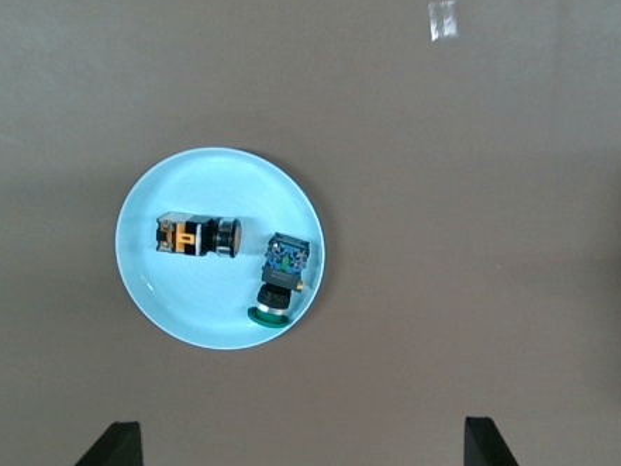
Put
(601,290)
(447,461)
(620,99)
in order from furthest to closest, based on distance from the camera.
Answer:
(447,461) > (601,290) > (620,99)

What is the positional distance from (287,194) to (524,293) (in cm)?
23.4

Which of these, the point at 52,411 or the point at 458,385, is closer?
the point at 458,385

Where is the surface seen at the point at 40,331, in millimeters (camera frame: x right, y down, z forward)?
(-258, 94, 536)

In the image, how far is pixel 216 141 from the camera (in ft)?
1.575

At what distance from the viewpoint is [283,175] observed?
0.463 meters

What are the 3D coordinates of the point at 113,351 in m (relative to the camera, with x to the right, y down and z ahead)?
(-0.189, 0.113, 0.536)

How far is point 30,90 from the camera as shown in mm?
481

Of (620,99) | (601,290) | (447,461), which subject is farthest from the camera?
(447,461)

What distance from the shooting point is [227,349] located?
19.99 inches

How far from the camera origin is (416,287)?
1.634 ft

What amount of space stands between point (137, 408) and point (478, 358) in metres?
0.336

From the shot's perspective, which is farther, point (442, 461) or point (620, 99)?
point (442, 461)

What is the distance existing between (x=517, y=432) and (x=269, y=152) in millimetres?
361

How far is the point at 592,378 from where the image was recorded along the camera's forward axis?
0.506m

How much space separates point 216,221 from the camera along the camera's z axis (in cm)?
47.1

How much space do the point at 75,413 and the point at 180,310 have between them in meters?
0.160

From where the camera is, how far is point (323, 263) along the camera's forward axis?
0.477 m

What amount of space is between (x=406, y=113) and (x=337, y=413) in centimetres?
29.3

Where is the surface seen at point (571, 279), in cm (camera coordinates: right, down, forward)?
(23.8, 4.2, 48.5)

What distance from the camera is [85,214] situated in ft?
1.657

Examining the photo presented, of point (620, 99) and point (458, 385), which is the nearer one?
point (620, 99)

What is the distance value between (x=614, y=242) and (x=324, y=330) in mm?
275
